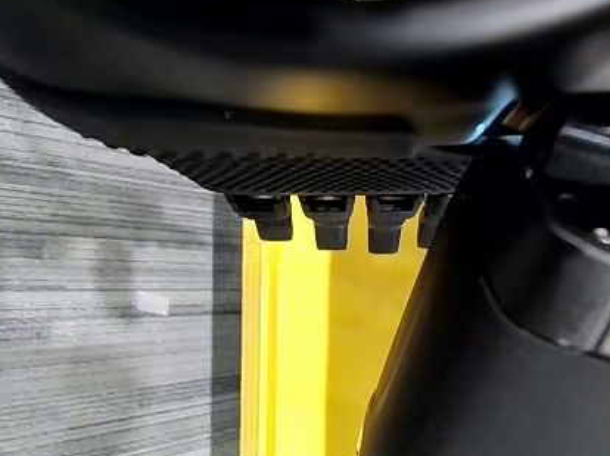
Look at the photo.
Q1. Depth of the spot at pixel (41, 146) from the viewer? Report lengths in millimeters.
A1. From where the picture was taken, the spot at pixel (41, 146) is about 579 mm away.

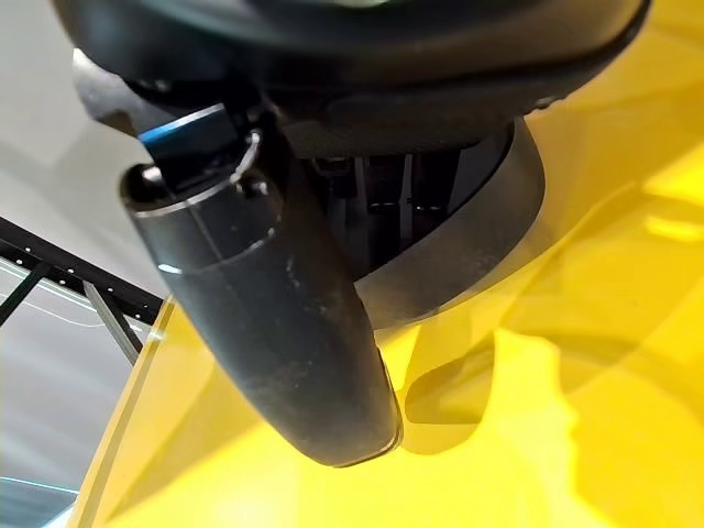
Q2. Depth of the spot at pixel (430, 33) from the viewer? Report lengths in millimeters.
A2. From where the picture was taken, the spot at pixel (430, 33) is about 43 mm away.

